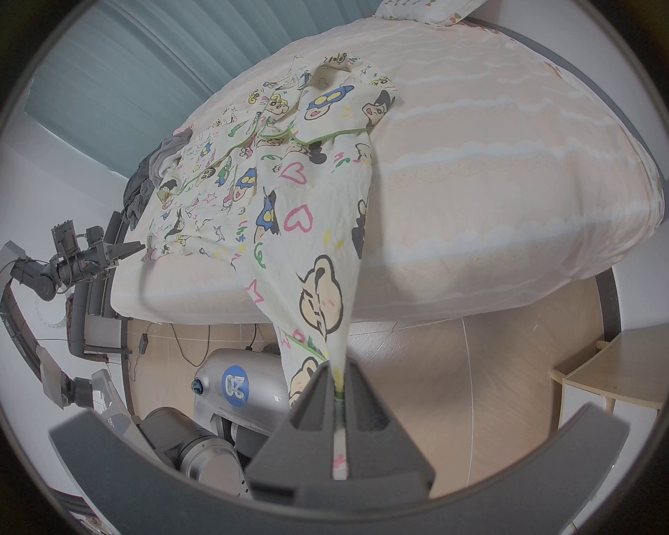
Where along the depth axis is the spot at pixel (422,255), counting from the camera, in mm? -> It's roughly 125 mm from the lens.
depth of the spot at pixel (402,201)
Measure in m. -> Estimated at 0.130 m.
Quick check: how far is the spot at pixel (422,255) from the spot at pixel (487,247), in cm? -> Roughly 5.1 cm in a straight line.
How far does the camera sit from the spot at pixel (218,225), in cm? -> Approximately 18.1 cm.
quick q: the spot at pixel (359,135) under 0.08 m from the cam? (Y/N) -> N
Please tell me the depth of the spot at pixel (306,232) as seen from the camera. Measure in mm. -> It's 104 mm away.
